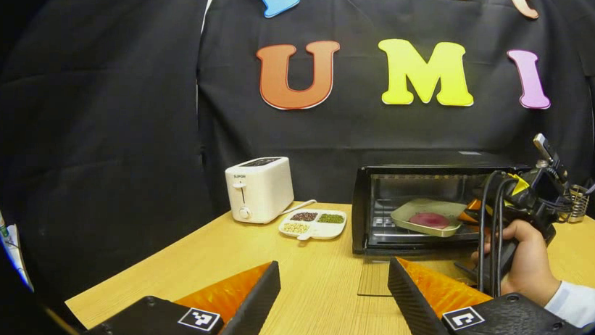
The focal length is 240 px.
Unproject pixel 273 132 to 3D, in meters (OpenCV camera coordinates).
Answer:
(-0.086, -0.138, 0.799)

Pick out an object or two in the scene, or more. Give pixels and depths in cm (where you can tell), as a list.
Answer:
- white toaster (259, 189): 54.4 cm
- black electric oven (375, 189)
- pale metal tray (416, 212): 41.2 cm

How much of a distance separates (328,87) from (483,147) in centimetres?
58.9

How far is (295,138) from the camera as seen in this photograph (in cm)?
78.6

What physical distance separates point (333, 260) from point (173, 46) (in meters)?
0.89

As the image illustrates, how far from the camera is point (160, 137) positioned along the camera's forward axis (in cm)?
66.6

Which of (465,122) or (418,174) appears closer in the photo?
(418,174)

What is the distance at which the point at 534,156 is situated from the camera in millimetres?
513

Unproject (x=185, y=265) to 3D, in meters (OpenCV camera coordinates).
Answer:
(-0.224, 0.210, 0.372)

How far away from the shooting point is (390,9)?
24.21 inches

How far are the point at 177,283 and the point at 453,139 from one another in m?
0.85

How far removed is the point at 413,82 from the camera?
0.65 metres

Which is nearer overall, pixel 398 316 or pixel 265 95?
pixel 398 316

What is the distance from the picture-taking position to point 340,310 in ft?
0.82

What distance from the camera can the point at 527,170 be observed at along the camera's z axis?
0.24m

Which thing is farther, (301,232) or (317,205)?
(317,205)

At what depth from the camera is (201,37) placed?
0.75 metres

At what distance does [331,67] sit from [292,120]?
0.833 ft
